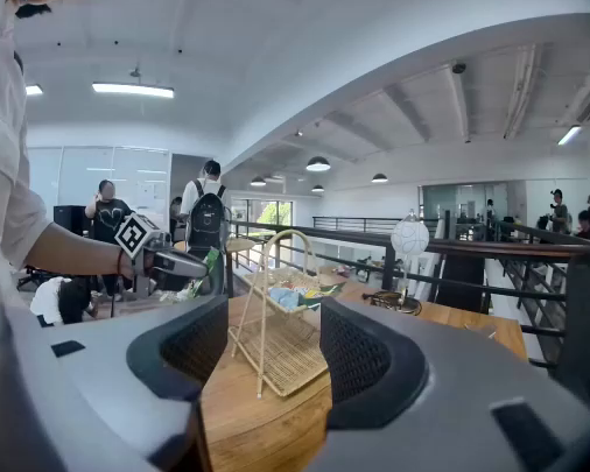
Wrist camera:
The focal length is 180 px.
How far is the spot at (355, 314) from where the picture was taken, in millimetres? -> 82 millimetres
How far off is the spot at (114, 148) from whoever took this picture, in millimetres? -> 1972 millimetres
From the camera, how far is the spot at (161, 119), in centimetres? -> 234.2 centimetres
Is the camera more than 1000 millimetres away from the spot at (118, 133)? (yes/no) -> Yes
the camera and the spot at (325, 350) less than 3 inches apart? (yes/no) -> No
